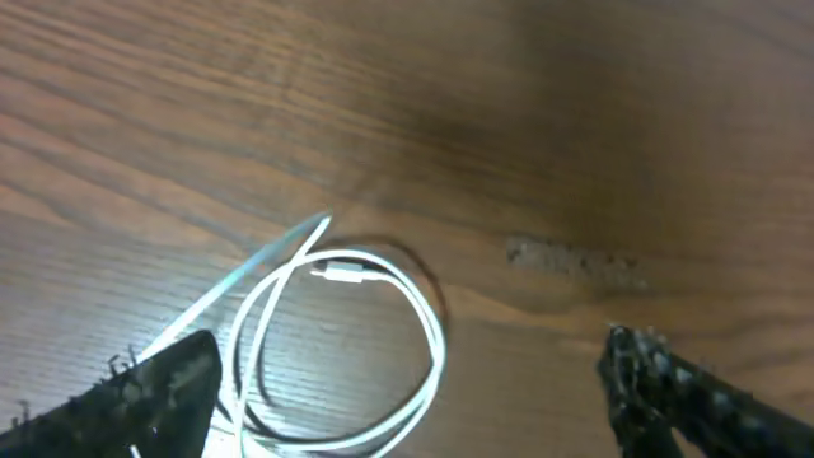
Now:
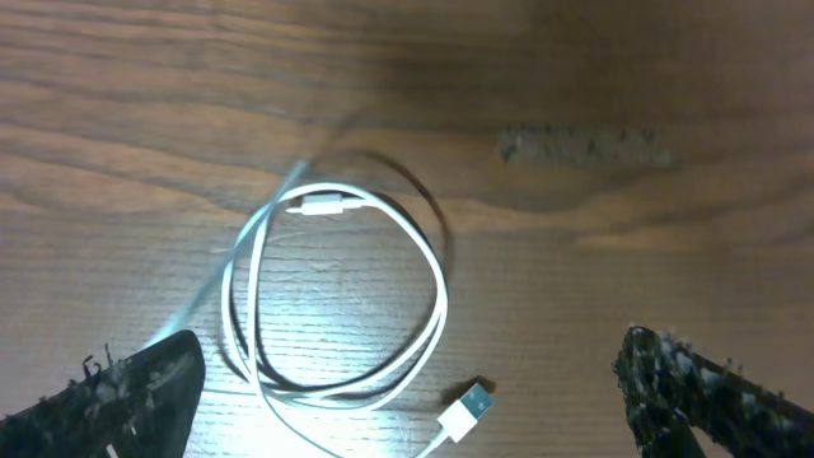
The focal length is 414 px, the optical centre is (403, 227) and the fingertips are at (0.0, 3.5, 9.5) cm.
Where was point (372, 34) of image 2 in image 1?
[417, 133]
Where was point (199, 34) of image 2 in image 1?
[265, 101]
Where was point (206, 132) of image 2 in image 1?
[251, 186]
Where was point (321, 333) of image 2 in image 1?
[313, 390]
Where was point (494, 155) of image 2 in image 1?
[501, 255]
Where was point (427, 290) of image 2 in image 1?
[421, 365]
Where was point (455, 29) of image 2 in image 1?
[487, 144]
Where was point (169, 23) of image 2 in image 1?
[242, 86]
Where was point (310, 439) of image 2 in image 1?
out of view
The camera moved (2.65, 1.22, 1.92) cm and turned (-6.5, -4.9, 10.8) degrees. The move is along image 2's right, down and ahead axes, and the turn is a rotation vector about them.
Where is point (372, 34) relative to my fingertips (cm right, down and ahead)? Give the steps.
Same point in image 1: (417, 133)
Lens distortion: small
With the camera's turn undone = (417, 133) rotated by (6.5, 4.9, -10.8) degrees = (430, 77)
Shift in x = 430 - 372 = 58 px
Pixels from centre = 430 - 403 = 27 px
Depth = (focal length · move right - pixels from centre · move ahead) / shift = (414 · 2.65 - 27 · 1.92) / 58 = (1097.1 - 51.84) / 58 = 1045.26 / 58 = 18.0 cm
Right of the camera = (x - centre x) · depth / focal length = (372 - 403) · 18.0 / 414 = -1.3 cm
Down from the camera = (y - centre y) · depth / focal length = (34 - 227) · 18.0 / 414 = -8.4 cm
Offset = (right, down, depth) - fingertips = (-1.3, -8.4, 18.0) - (0.0, 3.5, 9.5) = (-1.3, -11.9, 8.5) cm
Between the fingers? no
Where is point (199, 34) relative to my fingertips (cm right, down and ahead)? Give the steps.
Same point in image 1: (265, 101)
Lens distortion: small
With the camera's turn undone = (265, 101) rotated by (6.5, 4.9, -10.8) degrees = (273, 78)
Shift in x = 273 - 199 = 74 px
Pixels from centre = 273 - 403 = -130 px
Depth = (focal length · move right - pixels from centre · move ahead) / shift = (414 · 2.65 - (-130) · 1.92) / 74 = (1097.1 - (-249.6)) / 74 = 1346.7 / 74 = 18.2 cm
Right of the camera = (x - centre x) · depth / focal length = (199 - 403) · 18.2 / 414 = -9.0 cm
Down from the camera = (y - centre y) · depth / focal length = (34 - 227) · 18.2 / 414 = -8.5 cm
Offset = (right, down, depth) - fingertips = (-9.0, -8.5, 18.2) - (0.0, 3.5, 9.5) = (-9.0, -12.0, 8.7) cm
Between the fingers? no
